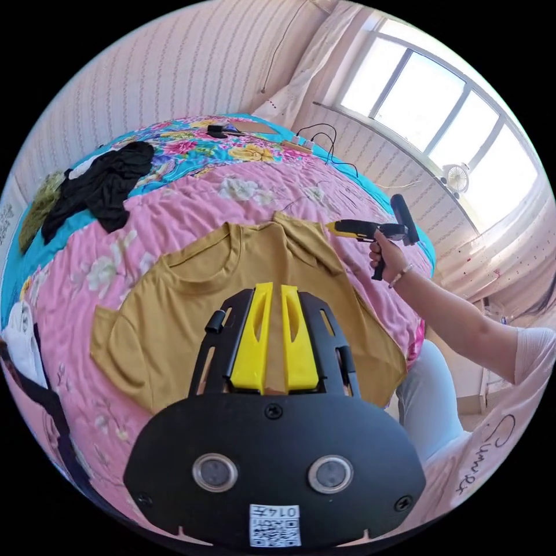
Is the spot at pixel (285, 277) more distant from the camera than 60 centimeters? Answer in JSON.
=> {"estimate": false}
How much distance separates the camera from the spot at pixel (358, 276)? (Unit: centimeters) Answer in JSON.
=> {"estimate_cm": 37}
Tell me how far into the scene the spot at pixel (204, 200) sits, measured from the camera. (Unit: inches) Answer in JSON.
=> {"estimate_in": 13}
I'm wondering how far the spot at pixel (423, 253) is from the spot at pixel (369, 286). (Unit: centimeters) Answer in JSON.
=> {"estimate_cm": 51}
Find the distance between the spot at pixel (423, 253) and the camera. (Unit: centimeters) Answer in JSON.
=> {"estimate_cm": 58}
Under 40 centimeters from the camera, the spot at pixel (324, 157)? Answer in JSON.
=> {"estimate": false}
